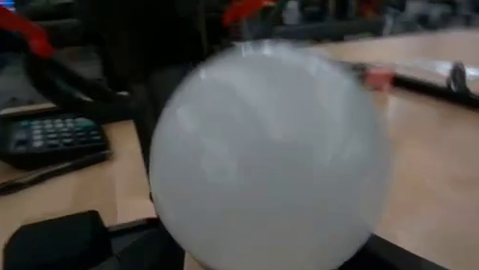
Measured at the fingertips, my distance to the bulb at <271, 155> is 5.2cm.
